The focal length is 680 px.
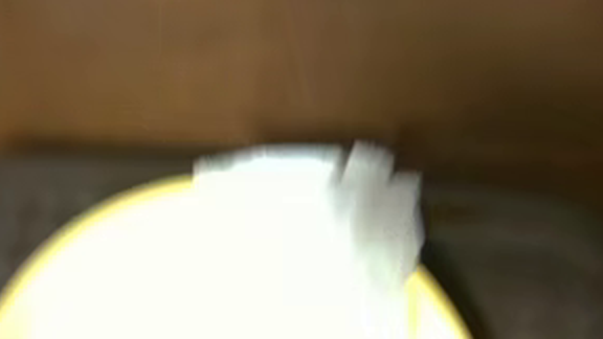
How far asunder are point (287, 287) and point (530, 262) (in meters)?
0.084

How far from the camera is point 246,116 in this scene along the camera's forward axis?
27.1 cm

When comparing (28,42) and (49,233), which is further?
(28,42)

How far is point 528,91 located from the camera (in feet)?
0.831

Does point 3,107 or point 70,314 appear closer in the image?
point 70,314

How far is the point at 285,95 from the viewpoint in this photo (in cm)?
27.1

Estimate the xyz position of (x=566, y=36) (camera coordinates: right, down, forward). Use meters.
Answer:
(0.097, -0.049, 0.257)

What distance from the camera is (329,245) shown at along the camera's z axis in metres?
0.229

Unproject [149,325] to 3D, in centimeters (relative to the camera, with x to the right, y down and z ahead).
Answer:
(-5.5, 5.7, 24.3)

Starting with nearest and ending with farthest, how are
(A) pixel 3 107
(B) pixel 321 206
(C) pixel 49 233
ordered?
(B) pixel 321 206
(C) pixel 49 233
(A) pixel 3 107

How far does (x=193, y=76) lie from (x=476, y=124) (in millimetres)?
114

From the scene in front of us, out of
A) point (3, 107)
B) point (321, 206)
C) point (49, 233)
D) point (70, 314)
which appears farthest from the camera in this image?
point (3, 107)

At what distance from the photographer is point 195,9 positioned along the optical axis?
0.952 feet

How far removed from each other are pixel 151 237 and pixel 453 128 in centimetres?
11.8

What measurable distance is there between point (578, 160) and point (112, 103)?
0.600 ft

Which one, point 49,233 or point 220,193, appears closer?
point 220,193

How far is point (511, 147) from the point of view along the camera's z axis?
0.248 m

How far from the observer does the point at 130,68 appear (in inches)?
11.31

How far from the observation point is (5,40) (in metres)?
0.304

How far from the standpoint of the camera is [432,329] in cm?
21.9

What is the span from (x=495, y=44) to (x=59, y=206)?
0.180 m

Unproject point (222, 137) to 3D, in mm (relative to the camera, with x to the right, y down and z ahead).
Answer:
(-31, -13, 270)
